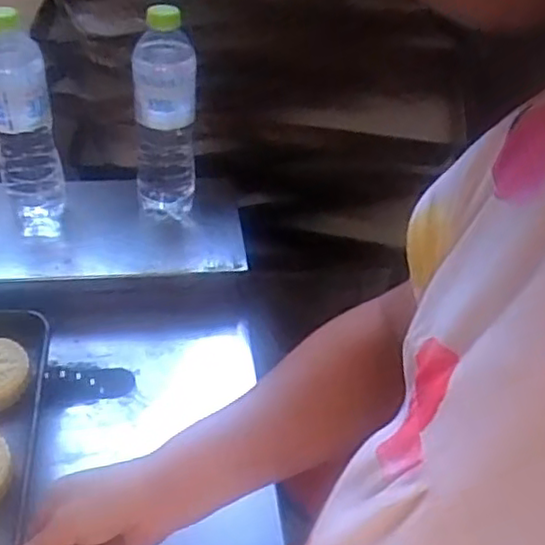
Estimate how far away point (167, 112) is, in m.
0.674
